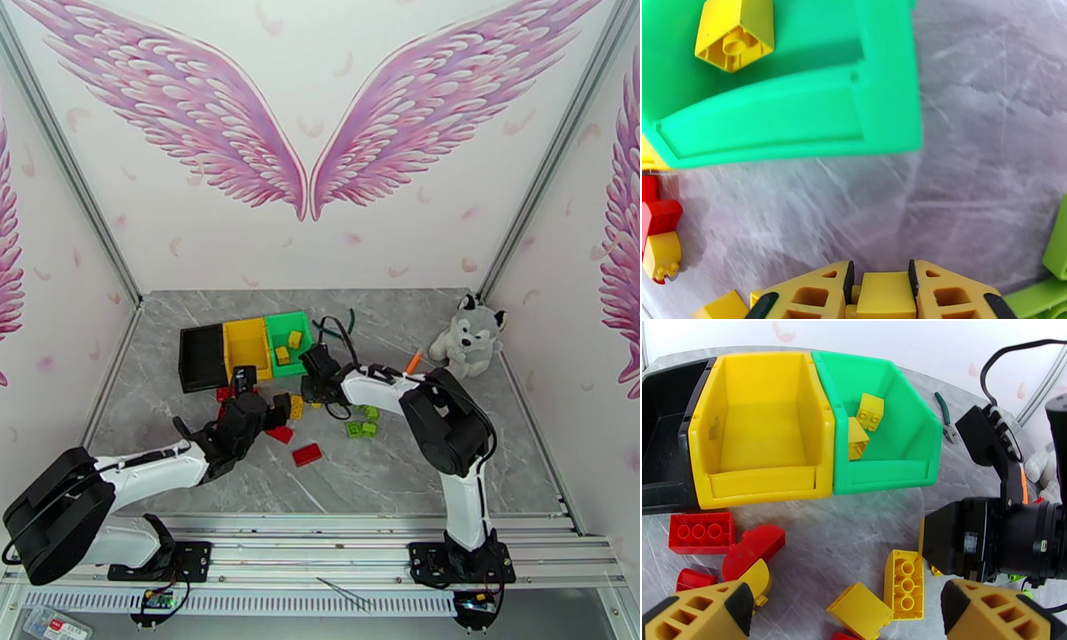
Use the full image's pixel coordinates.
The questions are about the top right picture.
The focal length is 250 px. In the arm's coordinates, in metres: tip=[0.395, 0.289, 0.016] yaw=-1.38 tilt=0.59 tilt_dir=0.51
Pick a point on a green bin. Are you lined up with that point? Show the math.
Green bin: at (786, 123)
Spot straight below the gripper: (884, 271)
Error right in the picture ≈ -0.022 m
Error up in the picture ≈ 0.055 m
Picture right, in the arm's axes = (cos(yaw), sin(yaw)) = (cos(-1.38), sin(-1.38)) = (0.190, -0.982)
Picture up, in the arm's axes = (-sin(yaw), cos(yaw)) = (0.982, 0.190)
Move = error right × picture right + error up × picture up = -0.022 × (0.190, -0.982) + 0.055 × (0.982, 0.190) = (0.050, 0.032) m
Goal = tip + move = (0.395, 0.289) + (0.050, 0.032) = (0.445, 0.321) m
Distance to move = √(0.050² + 0.032²) = 0.059 m
Lined up (within 0.02 m)? 0.059 ≥ 0.02, so no
